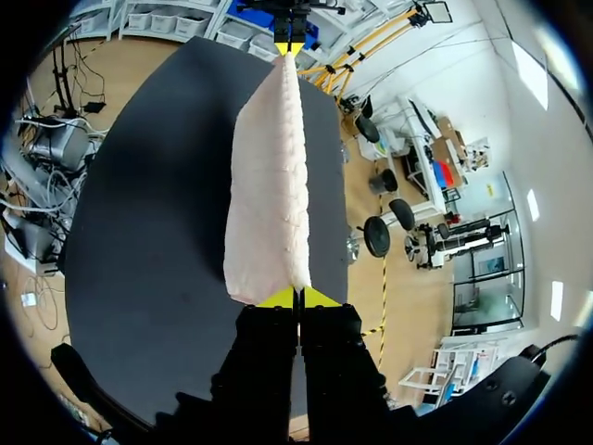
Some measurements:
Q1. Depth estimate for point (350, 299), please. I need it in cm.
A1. Roughly 152.1 cm from the viewpoint.

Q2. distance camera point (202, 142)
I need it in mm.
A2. Somewhere near 379 mm.

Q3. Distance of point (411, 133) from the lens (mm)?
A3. Maybe 1675 mm.

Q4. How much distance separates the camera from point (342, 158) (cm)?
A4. 64.9 cm, roughly.

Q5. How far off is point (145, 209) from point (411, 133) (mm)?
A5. The distance is about 2216 mm.

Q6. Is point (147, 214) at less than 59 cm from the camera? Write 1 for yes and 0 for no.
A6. 1

